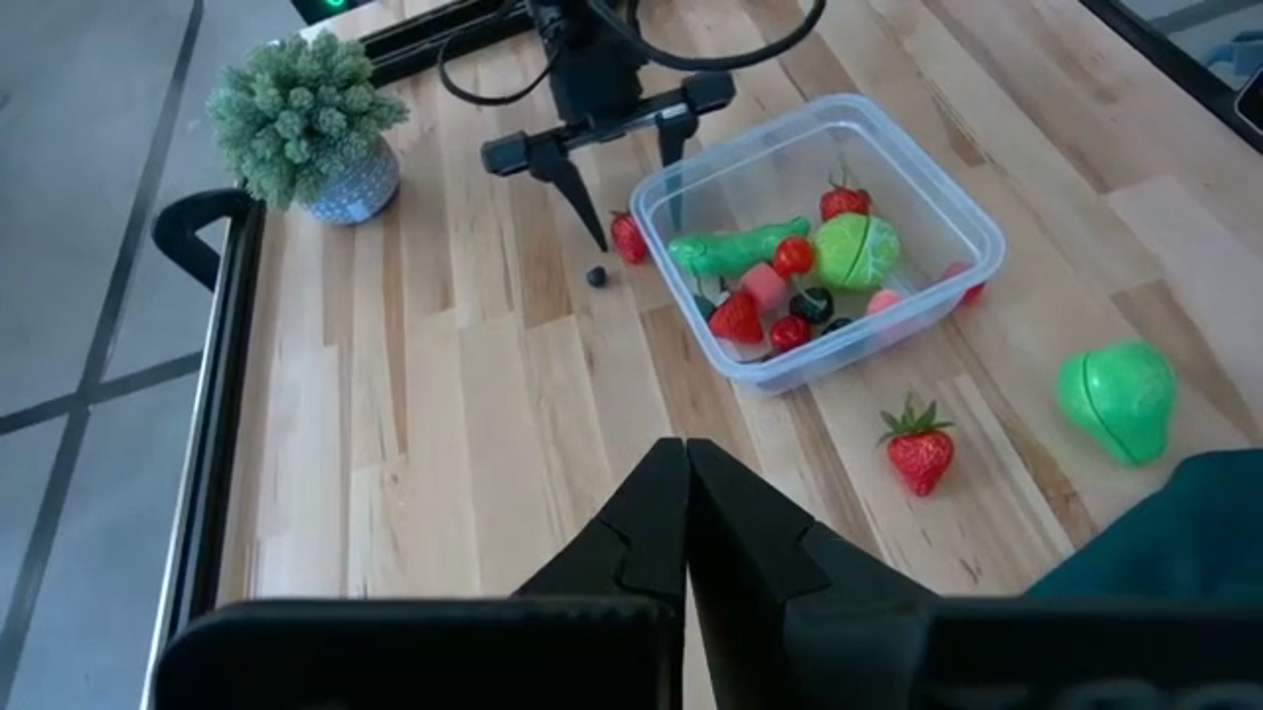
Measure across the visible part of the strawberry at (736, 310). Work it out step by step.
Real size ≈ 3.2 cm
Opposite edges: (736, 292), (736, 342)
Size in pixels = 342 - 292 = 50 px
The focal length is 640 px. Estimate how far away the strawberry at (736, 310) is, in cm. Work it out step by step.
Distance = focal length · real size / size in pixels = 640 · 3.2 / 50 = 41.0 cm
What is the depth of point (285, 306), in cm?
54.0
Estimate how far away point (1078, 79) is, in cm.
46.2
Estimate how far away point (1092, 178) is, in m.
0.42
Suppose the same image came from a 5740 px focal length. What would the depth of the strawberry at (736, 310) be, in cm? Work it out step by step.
Distance = focal length · real size / size in pixels = 5740 · 3.2 / 50 = 367.4 cm
